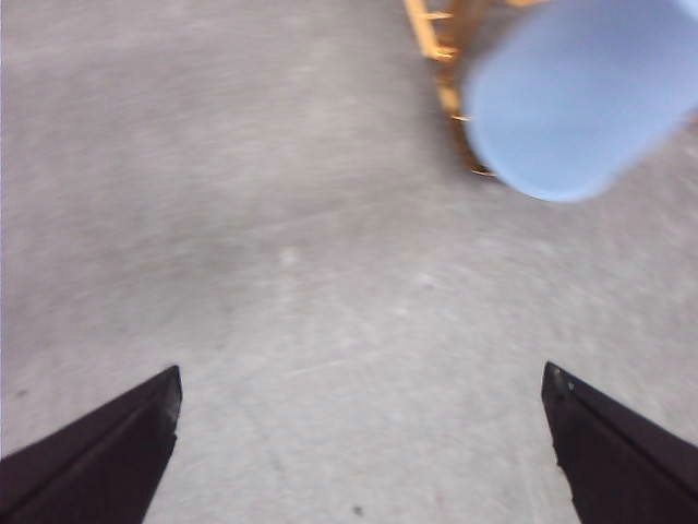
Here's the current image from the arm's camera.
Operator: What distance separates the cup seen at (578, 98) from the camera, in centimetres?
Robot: 19.4
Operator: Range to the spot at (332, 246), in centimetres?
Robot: 28.0
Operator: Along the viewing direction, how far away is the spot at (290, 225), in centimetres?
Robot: 28.0
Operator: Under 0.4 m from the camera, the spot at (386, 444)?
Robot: Yes
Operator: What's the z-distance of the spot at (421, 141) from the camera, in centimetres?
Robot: 29.2
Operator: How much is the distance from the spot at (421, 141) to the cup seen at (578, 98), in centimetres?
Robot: 11.0
